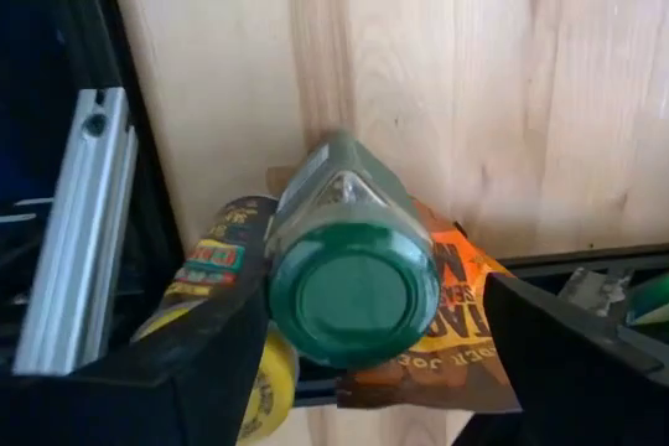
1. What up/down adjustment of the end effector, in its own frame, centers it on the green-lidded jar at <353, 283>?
The gripper-frame vertical offset from the gripper line to the green-lidded jar at <353, 283> comes out to 0.7cm up.
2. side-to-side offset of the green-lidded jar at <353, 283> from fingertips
The side offset from the fingertips to the green-lidded jar at <353, 283> works out to 0.9cm left.
